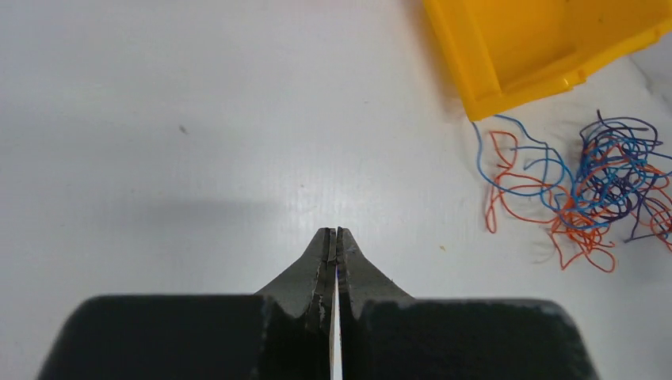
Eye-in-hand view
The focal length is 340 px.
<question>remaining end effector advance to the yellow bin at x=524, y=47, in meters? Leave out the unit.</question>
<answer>0.23</answer>
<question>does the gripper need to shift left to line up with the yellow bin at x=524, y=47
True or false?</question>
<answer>false</answer>
